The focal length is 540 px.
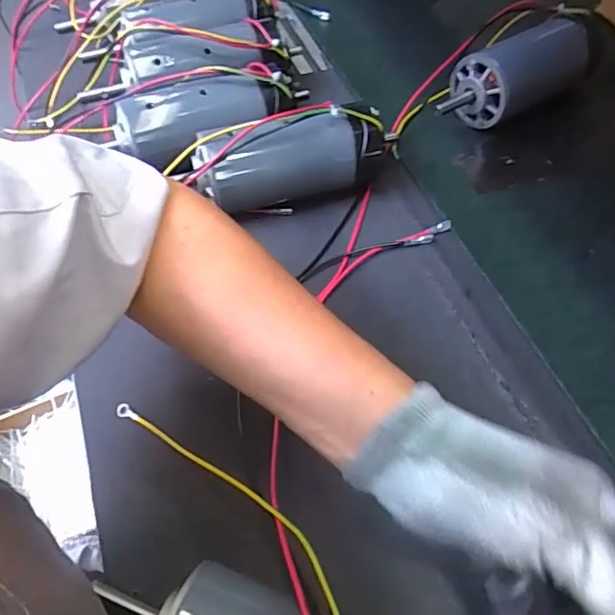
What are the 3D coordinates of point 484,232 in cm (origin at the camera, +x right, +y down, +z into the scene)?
(16.8, -7.1, 51.0)

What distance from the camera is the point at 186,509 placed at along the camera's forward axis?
35.5 cm

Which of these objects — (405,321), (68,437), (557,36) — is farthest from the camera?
(68,437)

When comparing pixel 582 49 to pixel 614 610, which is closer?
pixel 614 610

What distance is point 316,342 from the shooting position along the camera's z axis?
25.0 cm

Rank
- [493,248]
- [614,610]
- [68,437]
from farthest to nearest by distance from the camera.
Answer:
[68,437], [493,248], [614,610]

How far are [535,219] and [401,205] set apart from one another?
0.132 meters

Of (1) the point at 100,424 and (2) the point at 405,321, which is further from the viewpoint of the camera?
(2) the point at 405,321

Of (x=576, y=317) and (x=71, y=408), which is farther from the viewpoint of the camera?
(x=71, y=408)

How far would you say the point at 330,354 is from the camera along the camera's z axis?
24.7 centimetres

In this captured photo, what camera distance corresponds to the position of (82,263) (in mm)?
244

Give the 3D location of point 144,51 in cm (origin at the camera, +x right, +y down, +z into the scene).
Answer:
(-16.6, -26.1, 54.6)

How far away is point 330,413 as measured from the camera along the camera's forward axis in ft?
0.804

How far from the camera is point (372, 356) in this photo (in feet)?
0.823

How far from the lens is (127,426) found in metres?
0.397

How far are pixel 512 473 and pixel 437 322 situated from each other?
23.2cm

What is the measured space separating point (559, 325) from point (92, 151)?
1.237 ft

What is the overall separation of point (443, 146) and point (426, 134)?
0.024 metres

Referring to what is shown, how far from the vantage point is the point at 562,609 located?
0.265 meters

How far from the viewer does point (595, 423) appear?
392 mm

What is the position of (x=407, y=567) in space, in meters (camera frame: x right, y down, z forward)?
(0.063, 0.164, 0.337)

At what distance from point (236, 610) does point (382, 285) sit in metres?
0.277

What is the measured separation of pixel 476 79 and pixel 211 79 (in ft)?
0.881
